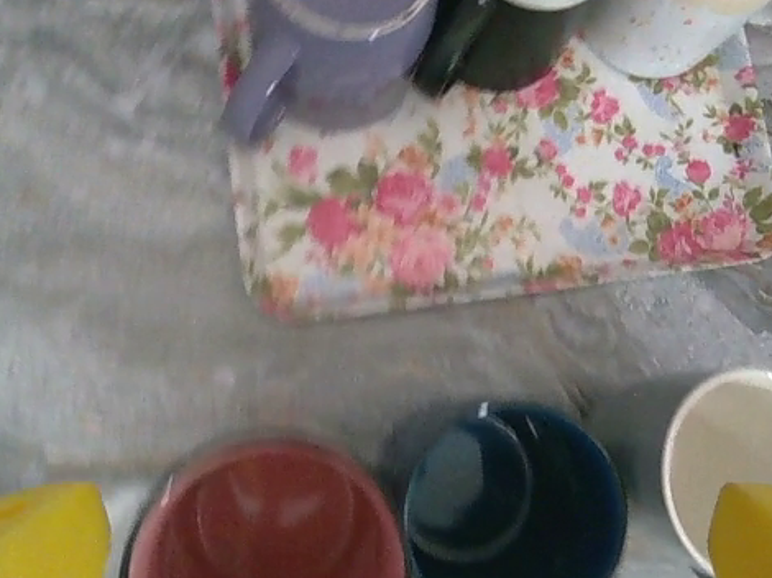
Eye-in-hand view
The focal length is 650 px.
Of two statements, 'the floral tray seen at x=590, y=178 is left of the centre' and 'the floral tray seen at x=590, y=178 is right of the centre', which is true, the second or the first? the second
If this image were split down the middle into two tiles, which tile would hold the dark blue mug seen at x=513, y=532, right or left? right
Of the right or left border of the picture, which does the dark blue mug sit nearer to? right
